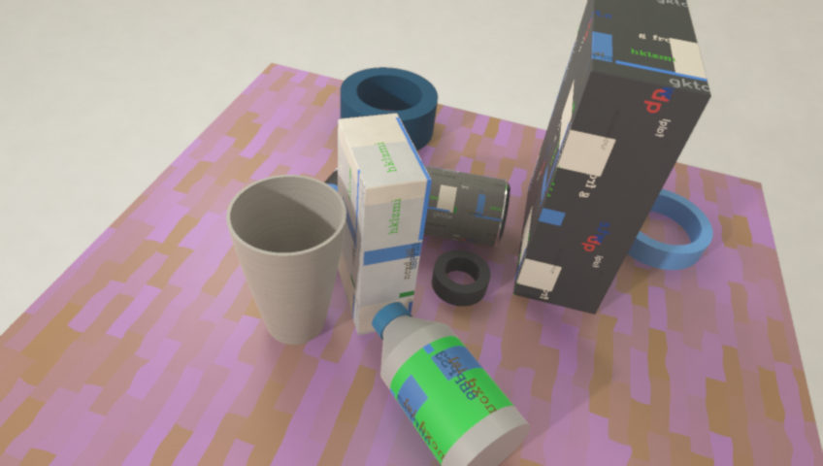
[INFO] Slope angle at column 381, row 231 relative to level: 90°
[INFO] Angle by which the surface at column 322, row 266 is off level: 84°
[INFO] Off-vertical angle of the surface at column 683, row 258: 1°
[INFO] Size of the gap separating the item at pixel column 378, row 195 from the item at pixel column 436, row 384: 0.4 centimeters
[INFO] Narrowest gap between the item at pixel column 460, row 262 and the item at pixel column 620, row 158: 2.4 centimeters
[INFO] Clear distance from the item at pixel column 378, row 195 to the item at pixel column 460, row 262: 3.3 centimeters
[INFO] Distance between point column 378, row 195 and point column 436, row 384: 13.3 centimeters
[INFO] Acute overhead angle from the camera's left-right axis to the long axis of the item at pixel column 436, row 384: 56°
